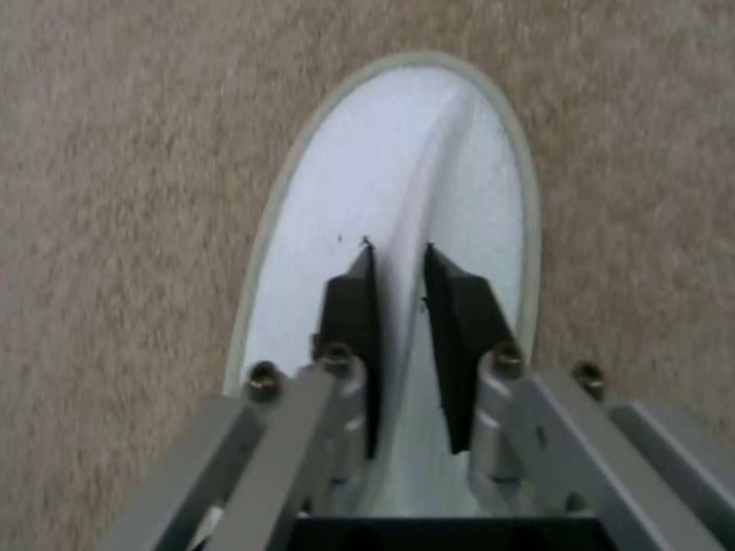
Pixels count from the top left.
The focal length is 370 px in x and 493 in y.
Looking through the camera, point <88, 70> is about 29.1 centimeters away.
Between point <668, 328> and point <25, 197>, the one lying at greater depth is point <25, 197>.
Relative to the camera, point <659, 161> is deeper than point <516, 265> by 3.1 centimeters.
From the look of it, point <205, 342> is 20.1 centimeters from the camera.
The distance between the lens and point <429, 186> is 13.6 centimeters.
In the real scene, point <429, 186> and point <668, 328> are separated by 11.0 centimeters, point to point.
